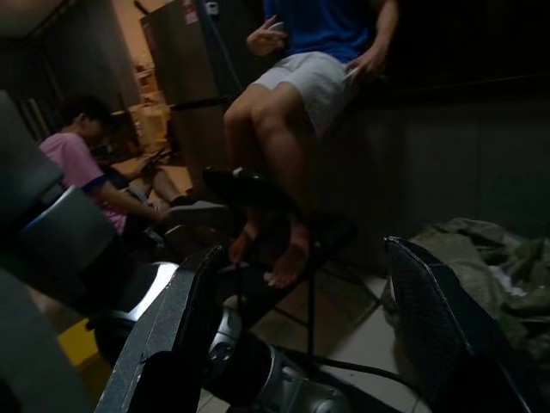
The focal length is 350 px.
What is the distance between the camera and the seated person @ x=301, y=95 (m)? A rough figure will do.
approx. 0.98 metres

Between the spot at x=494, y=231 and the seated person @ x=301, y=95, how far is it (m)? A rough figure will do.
approx. 0.66 metres

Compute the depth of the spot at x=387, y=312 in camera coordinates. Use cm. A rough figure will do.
approx. 104 centimetres

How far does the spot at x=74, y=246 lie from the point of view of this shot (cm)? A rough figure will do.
approx. 22 centimetres

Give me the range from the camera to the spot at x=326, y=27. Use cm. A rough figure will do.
approx. 106 centimetres

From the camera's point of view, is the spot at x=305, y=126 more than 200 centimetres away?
nope

